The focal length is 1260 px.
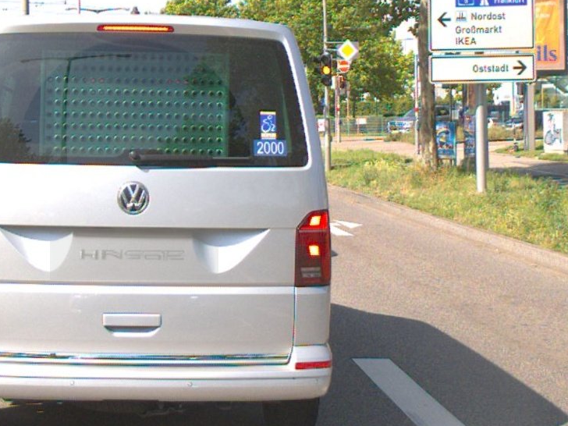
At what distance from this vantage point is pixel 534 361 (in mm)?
8283

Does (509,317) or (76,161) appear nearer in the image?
(76,161)

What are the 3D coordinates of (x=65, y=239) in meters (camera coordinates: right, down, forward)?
(-0.93, 0.11, 5.36)

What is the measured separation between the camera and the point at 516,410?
7.09 metres

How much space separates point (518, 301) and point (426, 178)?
16.0 metres

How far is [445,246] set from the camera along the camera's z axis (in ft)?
52.7

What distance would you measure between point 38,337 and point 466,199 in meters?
17.0

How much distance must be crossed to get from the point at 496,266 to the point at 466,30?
1060 centimetres

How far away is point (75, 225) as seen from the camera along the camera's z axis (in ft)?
17.4

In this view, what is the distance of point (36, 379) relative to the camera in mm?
5273

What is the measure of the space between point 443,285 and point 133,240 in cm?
701

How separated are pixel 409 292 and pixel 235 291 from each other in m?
6.27

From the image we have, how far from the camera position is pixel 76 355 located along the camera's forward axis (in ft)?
17.6

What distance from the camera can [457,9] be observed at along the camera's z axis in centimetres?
2370

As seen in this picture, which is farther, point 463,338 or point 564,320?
point 564,320

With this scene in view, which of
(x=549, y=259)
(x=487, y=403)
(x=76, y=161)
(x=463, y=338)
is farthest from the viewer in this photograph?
(x=549, y=259)

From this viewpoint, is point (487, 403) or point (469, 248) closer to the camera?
point (487, 403)

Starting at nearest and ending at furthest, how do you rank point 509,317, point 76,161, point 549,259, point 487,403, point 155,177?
point 76,161, point 155,177, point 487,403, point 509,317, point 549,259

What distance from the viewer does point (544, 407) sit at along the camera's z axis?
712 cm

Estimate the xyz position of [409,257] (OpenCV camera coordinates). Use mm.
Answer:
(1403, 469, 14577)

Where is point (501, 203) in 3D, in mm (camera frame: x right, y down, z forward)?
(3406, -158, 20405)

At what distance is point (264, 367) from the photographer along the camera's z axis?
17.8 ft

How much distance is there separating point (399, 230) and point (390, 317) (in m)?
8.27
